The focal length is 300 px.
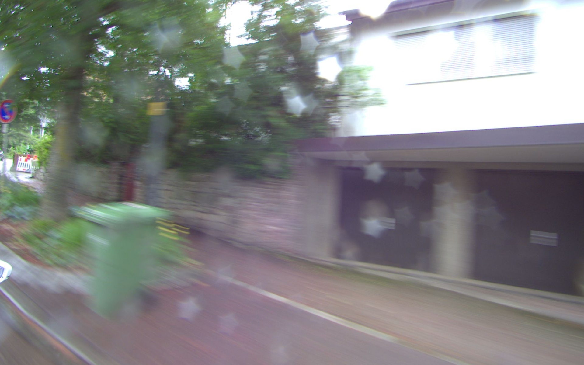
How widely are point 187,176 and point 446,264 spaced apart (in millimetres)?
6896

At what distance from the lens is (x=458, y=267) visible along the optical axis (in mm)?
6638

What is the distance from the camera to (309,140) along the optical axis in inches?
336

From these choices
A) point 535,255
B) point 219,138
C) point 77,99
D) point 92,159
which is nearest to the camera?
point 77,99

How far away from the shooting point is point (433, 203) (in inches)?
271

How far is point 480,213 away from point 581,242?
1.71 meters

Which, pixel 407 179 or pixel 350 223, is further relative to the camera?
pixel 350 223

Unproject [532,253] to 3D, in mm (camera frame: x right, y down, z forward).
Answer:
(4812, 1220, 6039)

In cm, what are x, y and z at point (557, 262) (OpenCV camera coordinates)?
(515, 135, 585)

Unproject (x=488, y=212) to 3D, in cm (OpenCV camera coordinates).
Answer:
(416, 44, 639)

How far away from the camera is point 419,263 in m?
6.89

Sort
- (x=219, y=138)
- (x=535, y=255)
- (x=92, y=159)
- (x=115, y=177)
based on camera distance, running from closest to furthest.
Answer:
(x=535, y=255)
(x=219, y=138)
(x=115, y=177)
(x=92, y=159)

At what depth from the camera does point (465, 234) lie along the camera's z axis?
21.7 ft

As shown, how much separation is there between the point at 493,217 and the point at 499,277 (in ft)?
3.91

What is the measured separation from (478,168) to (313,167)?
376cm

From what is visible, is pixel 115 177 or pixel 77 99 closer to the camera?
pixel 77 99

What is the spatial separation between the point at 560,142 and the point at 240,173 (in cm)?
592

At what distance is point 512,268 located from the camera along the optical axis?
617cm

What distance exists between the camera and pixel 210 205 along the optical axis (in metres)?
7.75

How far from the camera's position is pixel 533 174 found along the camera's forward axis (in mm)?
6116

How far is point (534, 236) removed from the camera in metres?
6.06

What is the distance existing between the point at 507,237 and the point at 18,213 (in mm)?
9739
